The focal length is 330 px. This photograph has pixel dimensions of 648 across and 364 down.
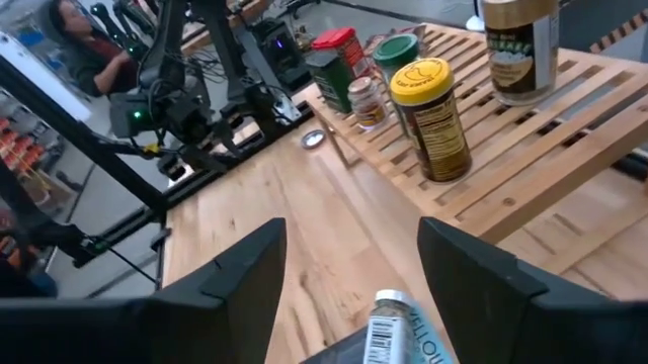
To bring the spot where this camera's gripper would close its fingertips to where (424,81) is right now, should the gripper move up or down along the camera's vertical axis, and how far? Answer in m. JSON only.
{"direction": "up", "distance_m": 0.097}

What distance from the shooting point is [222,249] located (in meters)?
0.673

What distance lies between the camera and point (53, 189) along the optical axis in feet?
11.983

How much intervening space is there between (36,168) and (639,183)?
518.4 cm

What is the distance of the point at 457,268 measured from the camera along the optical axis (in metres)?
0.083

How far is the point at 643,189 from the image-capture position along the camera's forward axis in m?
0.397

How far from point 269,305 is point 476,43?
1.657 feet

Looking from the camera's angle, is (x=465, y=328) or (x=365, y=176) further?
(x=365, y=176)

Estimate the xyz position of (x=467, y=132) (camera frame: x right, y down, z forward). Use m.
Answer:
(0.158, -0.053, 0.353)

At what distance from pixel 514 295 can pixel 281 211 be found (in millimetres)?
620

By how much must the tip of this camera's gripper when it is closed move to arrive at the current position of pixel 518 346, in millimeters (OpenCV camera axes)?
(27, 13, -47)

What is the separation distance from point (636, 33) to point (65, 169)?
5.501 m

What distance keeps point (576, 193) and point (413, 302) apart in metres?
0.259

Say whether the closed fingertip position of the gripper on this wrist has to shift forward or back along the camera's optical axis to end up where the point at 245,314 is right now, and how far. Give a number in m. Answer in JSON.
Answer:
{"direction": "back", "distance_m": 0.042}

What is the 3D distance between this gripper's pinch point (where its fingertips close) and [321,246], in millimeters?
462

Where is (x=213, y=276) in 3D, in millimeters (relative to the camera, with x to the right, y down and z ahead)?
(-22, 19, 67)

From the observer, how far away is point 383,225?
533mm

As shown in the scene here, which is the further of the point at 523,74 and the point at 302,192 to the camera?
the point at 302,192

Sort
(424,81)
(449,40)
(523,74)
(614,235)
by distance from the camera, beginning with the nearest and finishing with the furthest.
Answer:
(424,81) → (523,74) → (614,235) → (449,40)

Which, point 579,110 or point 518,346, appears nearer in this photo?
point 518,346

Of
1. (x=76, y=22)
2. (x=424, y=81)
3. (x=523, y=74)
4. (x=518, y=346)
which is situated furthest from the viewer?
(x=76, y=22)

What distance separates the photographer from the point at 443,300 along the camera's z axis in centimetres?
9.0

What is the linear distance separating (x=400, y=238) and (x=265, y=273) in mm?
447

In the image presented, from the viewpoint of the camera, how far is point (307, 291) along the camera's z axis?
0.507m

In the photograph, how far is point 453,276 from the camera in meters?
0.085

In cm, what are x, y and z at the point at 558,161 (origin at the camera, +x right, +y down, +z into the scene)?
(20.5, -1.8, 28.1)

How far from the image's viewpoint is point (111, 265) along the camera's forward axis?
2.462m
